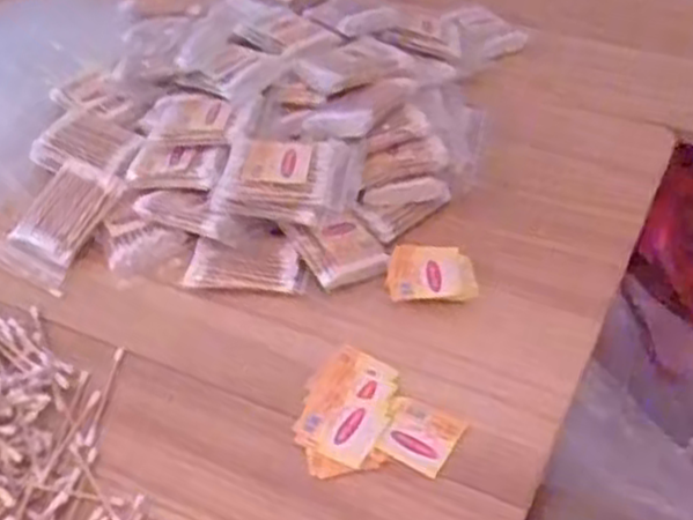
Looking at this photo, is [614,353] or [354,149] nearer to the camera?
[354,149]

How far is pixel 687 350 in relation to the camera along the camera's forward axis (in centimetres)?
110.1

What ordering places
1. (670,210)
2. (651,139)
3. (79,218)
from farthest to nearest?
(670,210) > (651,139) > (79,218)

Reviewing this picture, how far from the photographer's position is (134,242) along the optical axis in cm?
62.8

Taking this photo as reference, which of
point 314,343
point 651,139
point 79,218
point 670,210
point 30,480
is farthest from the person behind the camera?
point 670,210

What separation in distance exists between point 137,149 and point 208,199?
9.3 cm

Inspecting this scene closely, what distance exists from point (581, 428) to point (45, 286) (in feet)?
1.419

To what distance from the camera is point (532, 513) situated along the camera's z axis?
0.484 m

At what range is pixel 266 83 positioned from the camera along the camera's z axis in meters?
0.674

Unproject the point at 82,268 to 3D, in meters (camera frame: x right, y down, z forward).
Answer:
(-0.182, 0.006, 0.624)

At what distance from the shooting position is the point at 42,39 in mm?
789

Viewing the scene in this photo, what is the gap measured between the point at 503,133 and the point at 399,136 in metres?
0.117

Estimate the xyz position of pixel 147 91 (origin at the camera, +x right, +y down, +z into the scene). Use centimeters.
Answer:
(-15.8, -13.3, 71.3)

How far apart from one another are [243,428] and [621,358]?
0.713m

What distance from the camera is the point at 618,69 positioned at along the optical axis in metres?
0.813

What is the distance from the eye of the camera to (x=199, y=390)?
55.0 centimetres

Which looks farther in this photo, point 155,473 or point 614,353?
point 614,353

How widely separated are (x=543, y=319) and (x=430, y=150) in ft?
0.474

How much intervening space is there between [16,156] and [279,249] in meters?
0.240

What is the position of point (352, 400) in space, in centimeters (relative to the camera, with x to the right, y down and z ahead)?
(0.3, 8.4, 53.5)

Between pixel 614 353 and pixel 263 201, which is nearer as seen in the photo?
pixel 263 201

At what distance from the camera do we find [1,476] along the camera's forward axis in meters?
0.491

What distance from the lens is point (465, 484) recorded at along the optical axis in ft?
1.629
